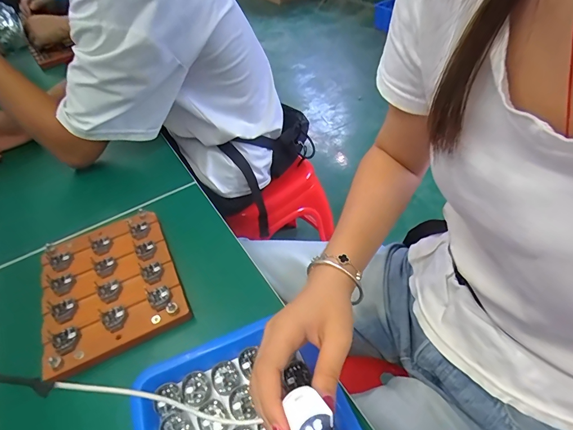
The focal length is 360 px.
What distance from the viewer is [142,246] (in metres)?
0.46

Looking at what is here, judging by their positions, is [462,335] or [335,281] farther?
[462,335]

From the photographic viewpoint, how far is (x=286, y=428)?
0.728 ft

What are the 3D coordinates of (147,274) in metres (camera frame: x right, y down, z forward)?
(-0.165, 0.071, 0.427)

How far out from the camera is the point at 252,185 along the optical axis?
78.1 centimetres

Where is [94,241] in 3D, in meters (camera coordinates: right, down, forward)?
(-0.250, 0.034, 0.467)

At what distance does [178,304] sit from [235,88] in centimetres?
41.6

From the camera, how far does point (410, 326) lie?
47.3 centimetres

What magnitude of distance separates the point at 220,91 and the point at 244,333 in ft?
1.45

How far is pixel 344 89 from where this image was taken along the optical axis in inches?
84.45

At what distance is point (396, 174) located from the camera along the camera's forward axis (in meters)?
0.39

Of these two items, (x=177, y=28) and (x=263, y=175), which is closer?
(x=177, y=28)

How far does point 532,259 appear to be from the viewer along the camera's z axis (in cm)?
21.3

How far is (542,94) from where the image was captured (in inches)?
7.60

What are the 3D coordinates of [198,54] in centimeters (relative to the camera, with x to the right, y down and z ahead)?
(-13.6, -24.8, 55.3)

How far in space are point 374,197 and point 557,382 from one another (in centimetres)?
23.4

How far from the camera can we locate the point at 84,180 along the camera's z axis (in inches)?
24.09

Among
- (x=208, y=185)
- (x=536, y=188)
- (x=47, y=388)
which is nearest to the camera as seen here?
(x=536, y=188)

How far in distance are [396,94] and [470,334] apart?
0.25m

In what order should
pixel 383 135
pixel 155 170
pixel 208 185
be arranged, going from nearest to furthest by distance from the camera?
pixel 383 135 → pixel 155 170 → pixel 208 185

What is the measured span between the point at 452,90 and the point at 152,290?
35.8cm

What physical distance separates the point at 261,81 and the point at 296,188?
296mm

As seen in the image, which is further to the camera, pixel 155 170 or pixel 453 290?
pixel 155 170
